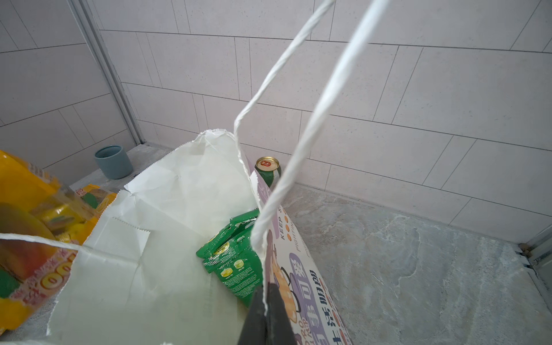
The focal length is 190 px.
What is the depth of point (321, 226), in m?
0.46
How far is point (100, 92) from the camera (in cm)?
63.1
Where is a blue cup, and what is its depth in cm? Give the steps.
Pixel: (112, 158)
Edge pixels: (106, 147), (120, 178)
Size in the image = sqrt((120 - 106)^2 + (178 - 147)^2) = 34 px
Physical size: about 9.8 cm
Distance from the camera = focal length * physical size / size in the image = 190 * 9.8 / 34 = 54.8 cm
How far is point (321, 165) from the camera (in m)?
0.54
